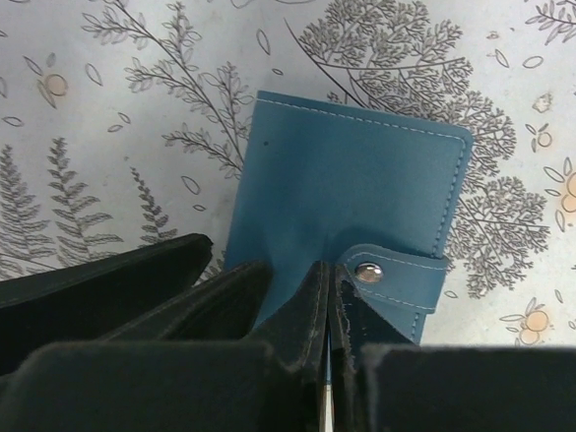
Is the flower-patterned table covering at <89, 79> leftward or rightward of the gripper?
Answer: Confirmed: left.
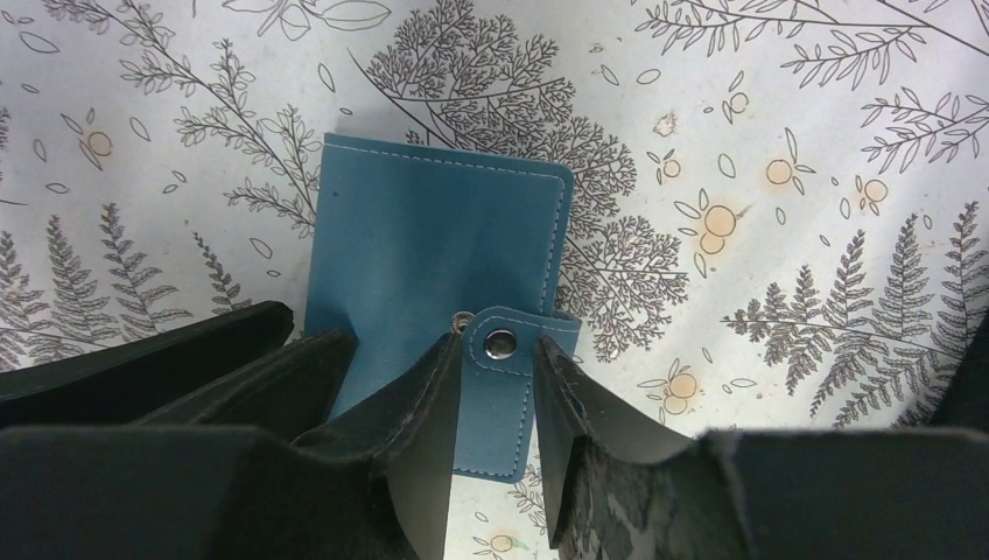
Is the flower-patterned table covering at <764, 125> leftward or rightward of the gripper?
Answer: Confirmed: right.
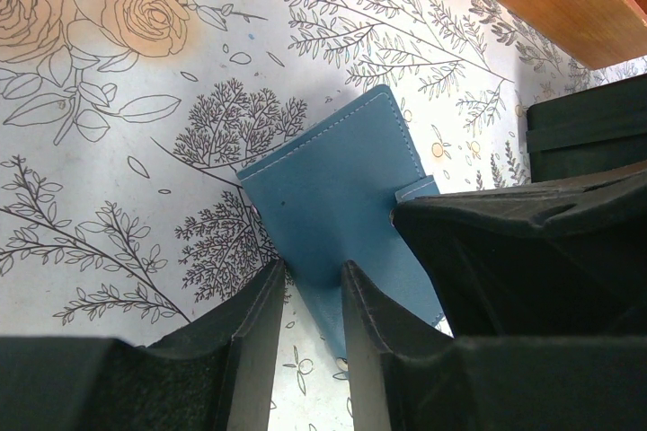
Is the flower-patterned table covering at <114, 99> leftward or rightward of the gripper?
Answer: Confirmed: left.
